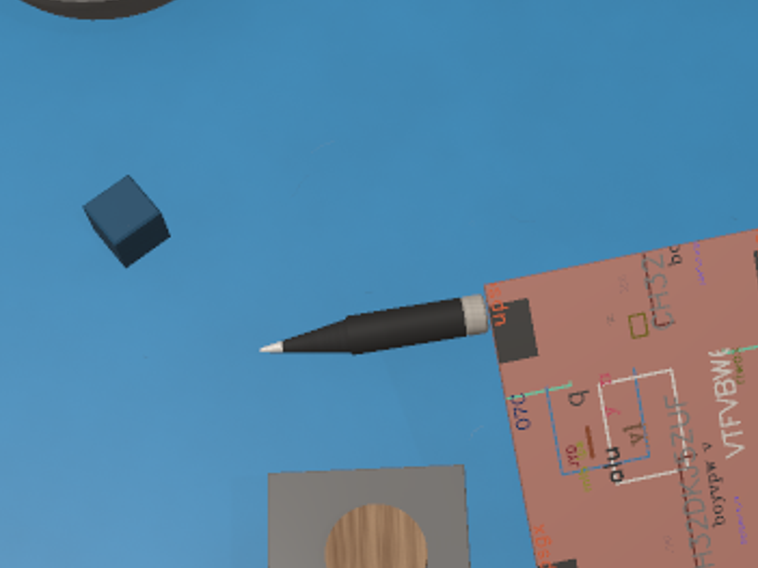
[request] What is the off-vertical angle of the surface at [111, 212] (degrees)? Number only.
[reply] 90
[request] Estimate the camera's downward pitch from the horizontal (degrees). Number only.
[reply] 65
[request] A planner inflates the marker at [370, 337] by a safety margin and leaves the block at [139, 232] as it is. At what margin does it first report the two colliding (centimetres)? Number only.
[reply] 6.7
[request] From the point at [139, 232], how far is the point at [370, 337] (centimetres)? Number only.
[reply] 10.4
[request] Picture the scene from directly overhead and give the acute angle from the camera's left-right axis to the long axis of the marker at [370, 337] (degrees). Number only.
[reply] 9
